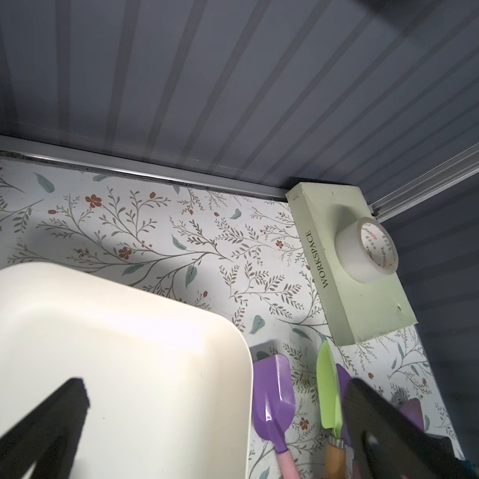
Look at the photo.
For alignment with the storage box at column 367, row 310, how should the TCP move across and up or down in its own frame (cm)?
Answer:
25 to the right / 21 down
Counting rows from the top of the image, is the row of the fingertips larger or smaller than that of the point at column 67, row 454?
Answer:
smaller
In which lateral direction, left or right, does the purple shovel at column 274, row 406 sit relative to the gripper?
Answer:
right
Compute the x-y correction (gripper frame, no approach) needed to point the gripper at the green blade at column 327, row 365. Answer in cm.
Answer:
16 to the right / 22 down
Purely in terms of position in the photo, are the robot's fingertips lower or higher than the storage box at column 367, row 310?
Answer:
lower
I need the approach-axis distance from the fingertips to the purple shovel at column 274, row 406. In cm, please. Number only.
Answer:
15
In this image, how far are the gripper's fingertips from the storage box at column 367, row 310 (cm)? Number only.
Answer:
44
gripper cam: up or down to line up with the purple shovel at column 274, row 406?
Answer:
down
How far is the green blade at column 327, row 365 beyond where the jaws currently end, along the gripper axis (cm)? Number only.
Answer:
19
